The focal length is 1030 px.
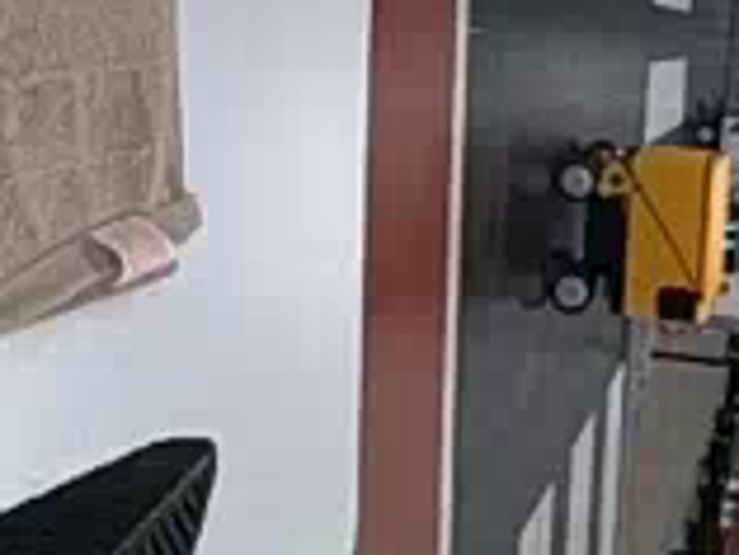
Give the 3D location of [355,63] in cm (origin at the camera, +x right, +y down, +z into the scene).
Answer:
(-0.7, -11.8, 57.2)

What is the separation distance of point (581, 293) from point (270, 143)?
3965 millimetres

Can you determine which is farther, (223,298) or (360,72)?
(360,72)

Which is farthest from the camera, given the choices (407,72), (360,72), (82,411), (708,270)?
(708,270)

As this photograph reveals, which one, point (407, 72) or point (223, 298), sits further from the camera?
point (407, 72)

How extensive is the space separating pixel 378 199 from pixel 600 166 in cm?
175.7

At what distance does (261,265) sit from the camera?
517 mm

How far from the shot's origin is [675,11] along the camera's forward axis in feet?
23.38

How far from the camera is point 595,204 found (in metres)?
4.46

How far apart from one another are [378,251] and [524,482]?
2.01 metres

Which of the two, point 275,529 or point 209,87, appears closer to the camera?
point 209,87

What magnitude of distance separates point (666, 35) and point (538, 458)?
364.5 cm

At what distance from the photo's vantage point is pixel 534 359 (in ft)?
14.67

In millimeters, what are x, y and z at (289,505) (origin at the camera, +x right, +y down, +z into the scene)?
(-38, 119, 577)

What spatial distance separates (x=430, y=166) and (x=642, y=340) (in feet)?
14.12

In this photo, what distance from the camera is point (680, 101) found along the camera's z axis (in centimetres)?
784.9

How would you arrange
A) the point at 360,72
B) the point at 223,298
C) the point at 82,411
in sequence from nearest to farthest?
the point at 82,411 < the point at 223,298 < the point at 360,72

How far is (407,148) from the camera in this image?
9.590 ft

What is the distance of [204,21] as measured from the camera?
444 millimetres

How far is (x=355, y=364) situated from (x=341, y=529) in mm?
98

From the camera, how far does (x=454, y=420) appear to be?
11.659 ft

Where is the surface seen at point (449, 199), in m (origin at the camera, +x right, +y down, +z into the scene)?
(0.256, -0.245, 3.250)

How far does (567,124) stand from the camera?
15.111ft
